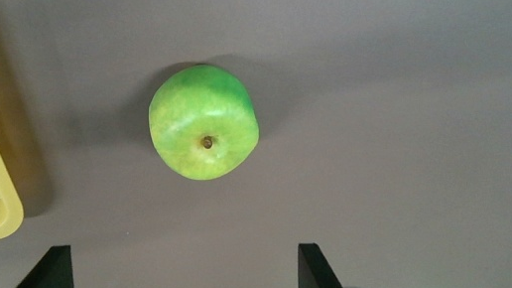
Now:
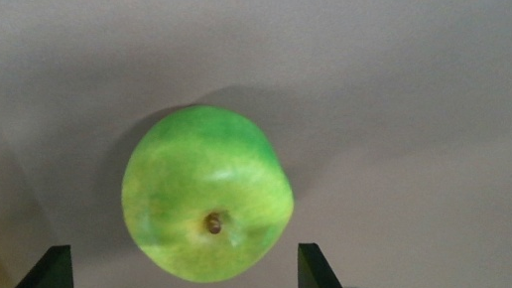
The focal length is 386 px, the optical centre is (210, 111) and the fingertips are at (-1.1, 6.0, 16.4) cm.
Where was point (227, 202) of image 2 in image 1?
[219, 129]
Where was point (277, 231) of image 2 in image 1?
[246, 153]
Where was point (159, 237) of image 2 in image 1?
[172, 145]
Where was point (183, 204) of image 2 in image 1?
[192, 126]
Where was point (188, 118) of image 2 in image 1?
[201, 73]
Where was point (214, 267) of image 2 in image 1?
[203, 169]
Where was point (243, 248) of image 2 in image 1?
[223, 160]
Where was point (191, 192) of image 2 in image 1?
[199, 120]
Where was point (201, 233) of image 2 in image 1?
[199, 147]
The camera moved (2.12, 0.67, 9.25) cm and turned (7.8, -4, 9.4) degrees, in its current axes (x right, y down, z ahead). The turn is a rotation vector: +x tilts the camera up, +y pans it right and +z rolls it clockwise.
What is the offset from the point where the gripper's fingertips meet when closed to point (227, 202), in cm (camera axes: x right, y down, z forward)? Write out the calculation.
Match in image 1: (219, 129)
Lens distortion: small
With the camera's turn undone = (219, 129) rotated by (-7.8, 4, -9.4) degrees = (254, 178)
Shift in x = 254 - 227 = 27 px
Pixels from centre = 254 - 210 = 44 px
Depth = (focal length * move right - pixels from centre * move ahead) / shift = (386 * 2.12 - 44 * 9.25) / 27 = (818.32 - 407) / 27 = 411.32 / 27 = 15.2 cm
Right of the camera = (x - centre x) * depth / focal length = (227 - 210) * 15.2 / 386 = 0.7 cm
Down from the camera = (y - centre y) * depth / focal length = (202 - 111) * 15.2 / 386 = 3.6 cm
Offset = (right, down, depth) - fingertips = (0.7, 3.6, 15.2) - (-1.1, 6.0, 16.4) = (1.8, -2.4, -1.2) cm
Between the fingers? no
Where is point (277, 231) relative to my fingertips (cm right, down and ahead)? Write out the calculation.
Match in image 1: (246, 153)
Lens distortion: small
With the camera's turn undone = (246, 153) rotated by (-7.8, 4, -9.4) degrees = (286, 199)
Shift in y = 199 - 231 = -32 px
Pixels from centre = 199 - 111 = 88 px
Depth = (focal length * move down - pixels from centre * move ahead) / shift = (386 * 0.67 - 88 * 9.25) / (-32) = (258.62 - 814) / (-32) = -555.38 / (-32) = 17.4 cm
Right of the camera = (x - centre x) * depth / focal length = (277 - 210) * 17.4 / 386 = 3.0 cm
Down from the camera = (y - centre y) * depth / focal length = (231 - 111) * 17.4 / 386 = 5.4 cm
Offset = (right, down, depth) - fingertips = (3.0, 5.4, 17.4) - (-1.1, 6.0, 16.4) = (4.1, -0.6, 1.0) cm
Between the fingers? maybe
